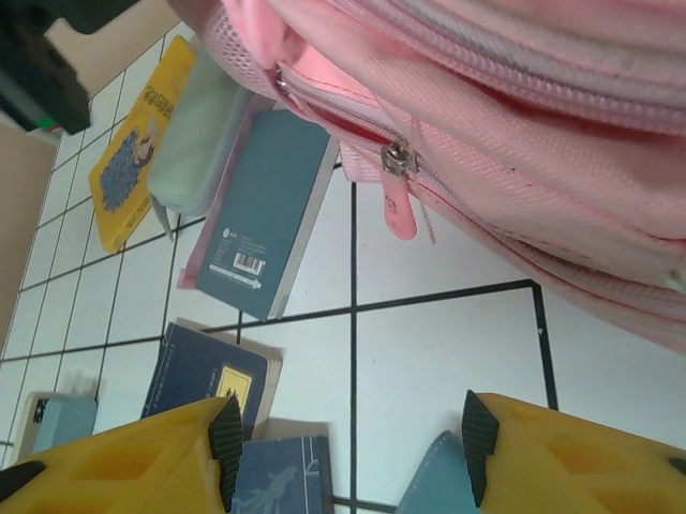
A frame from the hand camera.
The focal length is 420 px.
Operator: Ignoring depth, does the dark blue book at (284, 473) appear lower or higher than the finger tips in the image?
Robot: Lower.
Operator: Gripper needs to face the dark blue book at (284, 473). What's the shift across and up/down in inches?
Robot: Left: 1.3 inches; down: 5.2 inches.
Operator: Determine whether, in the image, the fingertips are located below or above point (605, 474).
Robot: Above.
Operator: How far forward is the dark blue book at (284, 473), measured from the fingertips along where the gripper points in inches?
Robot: ~3.3 inches.
